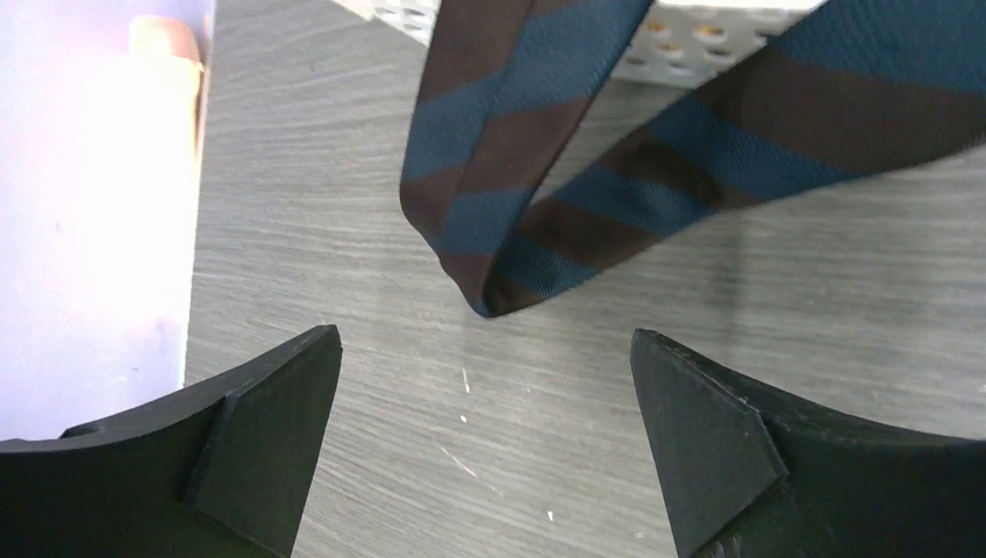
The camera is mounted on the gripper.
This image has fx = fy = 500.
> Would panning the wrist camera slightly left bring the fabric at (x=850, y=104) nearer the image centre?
no
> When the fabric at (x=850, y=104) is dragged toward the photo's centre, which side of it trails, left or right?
right
